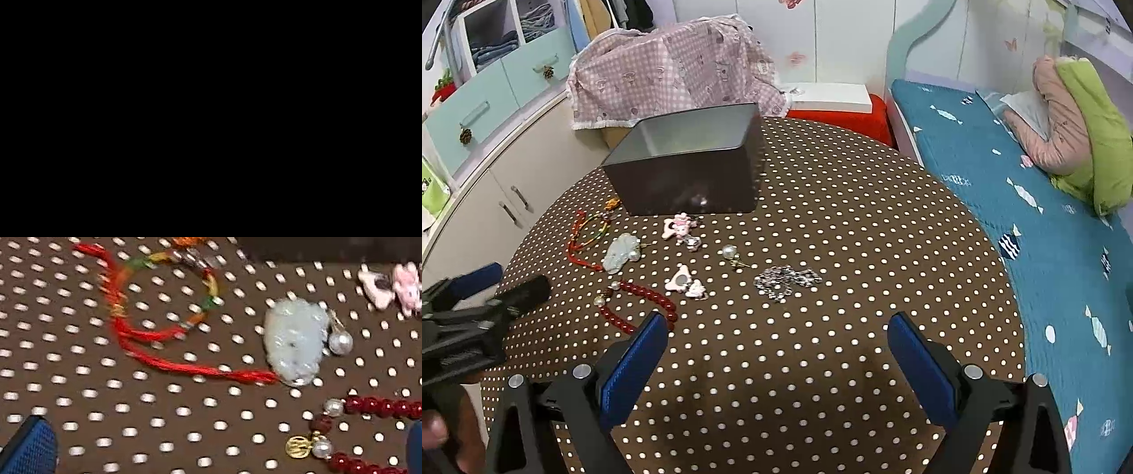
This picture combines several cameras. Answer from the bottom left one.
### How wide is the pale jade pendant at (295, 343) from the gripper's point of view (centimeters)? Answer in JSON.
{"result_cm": 2.7}

